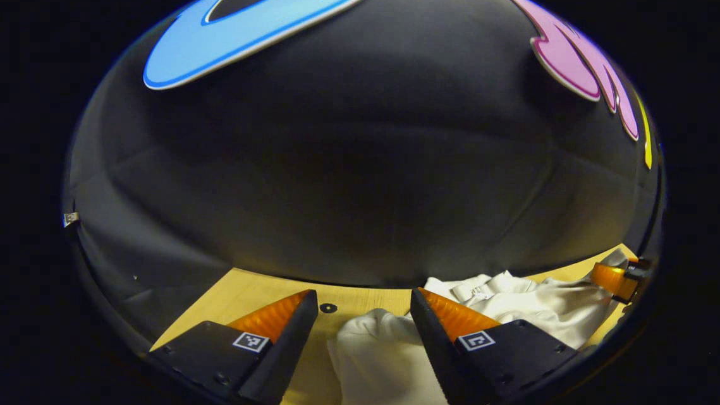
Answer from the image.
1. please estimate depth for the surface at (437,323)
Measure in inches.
3.4 in
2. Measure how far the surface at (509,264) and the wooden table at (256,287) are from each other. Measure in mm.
390 mm
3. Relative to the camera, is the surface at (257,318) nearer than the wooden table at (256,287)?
Yes
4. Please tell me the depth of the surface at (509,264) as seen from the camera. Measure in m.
0.212 m
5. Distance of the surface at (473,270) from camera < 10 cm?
No
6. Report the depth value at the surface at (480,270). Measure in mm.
224 mm
